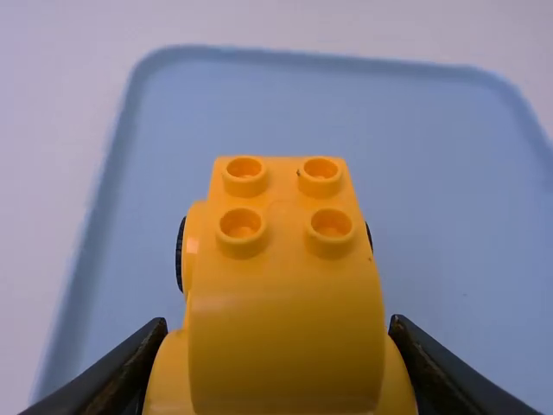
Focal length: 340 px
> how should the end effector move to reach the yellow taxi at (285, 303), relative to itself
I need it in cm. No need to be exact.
0 centimetres right, 3 centimetres up and 3 centimetres back, gripper frame.
